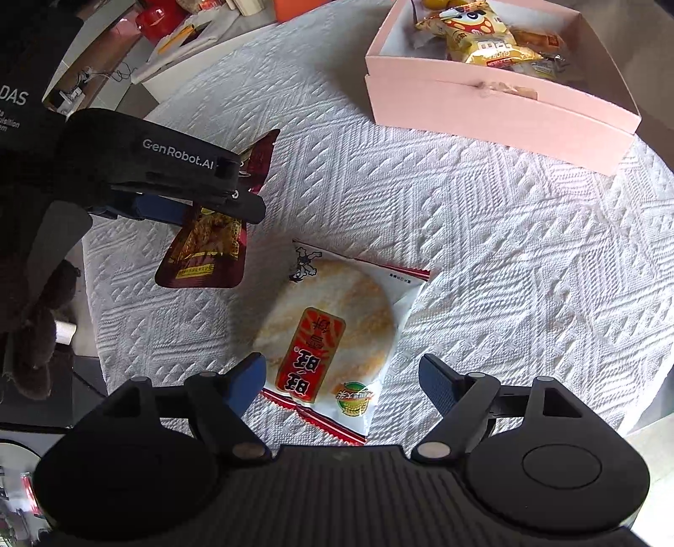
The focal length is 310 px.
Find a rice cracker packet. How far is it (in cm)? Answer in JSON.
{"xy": [331, 331], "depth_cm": 17.7}
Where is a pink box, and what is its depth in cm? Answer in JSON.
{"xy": [441, 95], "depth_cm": 18.0}
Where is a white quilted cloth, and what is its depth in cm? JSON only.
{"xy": [551, 259], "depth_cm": 16.9}
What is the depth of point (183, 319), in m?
0.22
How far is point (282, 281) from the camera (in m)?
0.21
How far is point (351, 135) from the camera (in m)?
0.23
